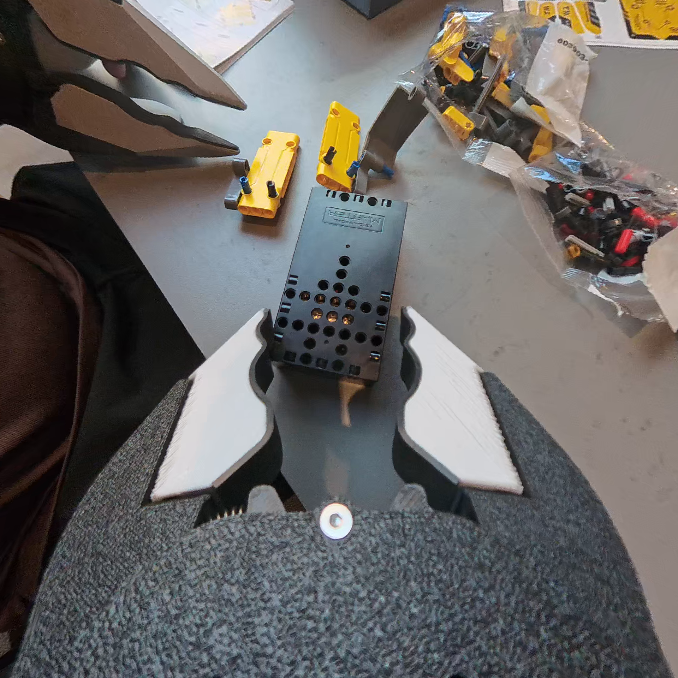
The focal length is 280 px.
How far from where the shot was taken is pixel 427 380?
9.0cm

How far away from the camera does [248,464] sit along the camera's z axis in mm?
66

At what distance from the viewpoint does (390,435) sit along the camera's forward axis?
6.03 inches

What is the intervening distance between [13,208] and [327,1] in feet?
1.20

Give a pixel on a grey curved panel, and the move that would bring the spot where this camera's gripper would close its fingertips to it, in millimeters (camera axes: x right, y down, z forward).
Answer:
(388, 139), offset (34, -119, 37)

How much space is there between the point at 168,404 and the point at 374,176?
0.19m

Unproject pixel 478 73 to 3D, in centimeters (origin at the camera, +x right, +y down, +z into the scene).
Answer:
(9.6, -18.3, 19.6)

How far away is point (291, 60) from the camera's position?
22.9 centimetres

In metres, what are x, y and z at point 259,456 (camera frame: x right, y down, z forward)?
(-0.019, 0.028, 0.068)

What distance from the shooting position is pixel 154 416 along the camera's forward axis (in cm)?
7.7

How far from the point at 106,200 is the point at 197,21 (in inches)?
7.11

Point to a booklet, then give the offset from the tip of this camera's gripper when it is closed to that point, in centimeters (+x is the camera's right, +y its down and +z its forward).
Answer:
(220,22), offset (-9.9, -25.1, 8.6)

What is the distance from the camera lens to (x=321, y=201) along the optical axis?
16.0 centimetres

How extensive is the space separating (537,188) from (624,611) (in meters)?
0.22

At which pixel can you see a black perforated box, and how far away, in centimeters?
(341,279), 14.5 centimeters

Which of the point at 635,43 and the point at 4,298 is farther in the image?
the point at 635,43

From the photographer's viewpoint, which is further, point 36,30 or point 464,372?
point 36,30

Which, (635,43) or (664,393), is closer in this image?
(664,393)

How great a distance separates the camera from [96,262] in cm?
28.5

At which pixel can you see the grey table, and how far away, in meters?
(537, 346), 0.165 meters

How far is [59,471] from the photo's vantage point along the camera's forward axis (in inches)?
8.49
